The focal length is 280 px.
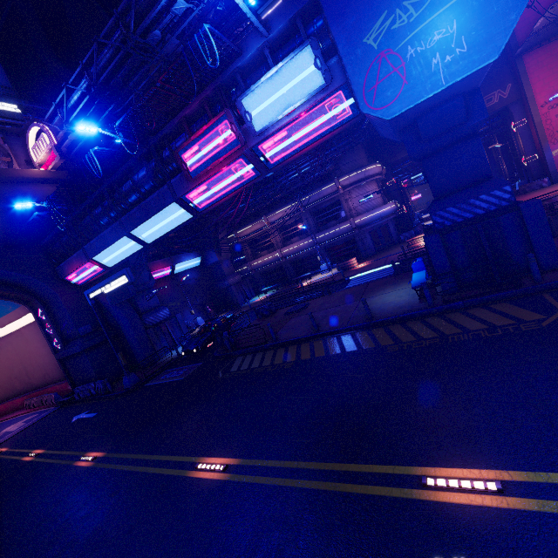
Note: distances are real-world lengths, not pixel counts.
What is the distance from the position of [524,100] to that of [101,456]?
44.0 metres

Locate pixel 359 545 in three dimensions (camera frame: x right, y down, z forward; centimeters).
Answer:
(132, 436, 457)

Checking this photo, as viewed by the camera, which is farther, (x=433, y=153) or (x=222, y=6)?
(x=222, y=6)

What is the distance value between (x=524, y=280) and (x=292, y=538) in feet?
38.4

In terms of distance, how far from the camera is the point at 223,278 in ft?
120

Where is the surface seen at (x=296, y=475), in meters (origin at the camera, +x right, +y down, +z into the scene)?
(0.41, 4.54, 6.45)

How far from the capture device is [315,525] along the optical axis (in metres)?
5.18

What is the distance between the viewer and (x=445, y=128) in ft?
36.9

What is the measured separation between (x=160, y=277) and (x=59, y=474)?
22151mm

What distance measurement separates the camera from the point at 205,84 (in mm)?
12273

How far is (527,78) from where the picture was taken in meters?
26.5

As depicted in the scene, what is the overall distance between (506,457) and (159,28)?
89.1ft

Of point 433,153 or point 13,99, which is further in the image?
point 13,99

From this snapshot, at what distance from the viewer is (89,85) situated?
2172cm

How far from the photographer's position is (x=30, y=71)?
3803cm

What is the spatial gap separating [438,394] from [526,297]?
5844 millimetres

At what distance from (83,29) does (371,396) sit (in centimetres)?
5628

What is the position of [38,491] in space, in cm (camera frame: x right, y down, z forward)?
(-928, 820, 1078)

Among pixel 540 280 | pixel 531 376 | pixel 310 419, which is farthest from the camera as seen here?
pixel 540 280

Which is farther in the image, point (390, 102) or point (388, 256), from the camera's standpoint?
point (388, 256)

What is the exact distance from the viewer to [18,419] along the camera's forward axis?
2516cm

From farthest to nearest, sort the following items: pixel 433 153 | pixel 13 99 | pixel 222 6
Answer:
1. pixel 222 6
2. pixel 13 99
3. pixel 433 153

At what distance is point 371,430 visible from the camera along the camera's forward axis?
6844 millimetres
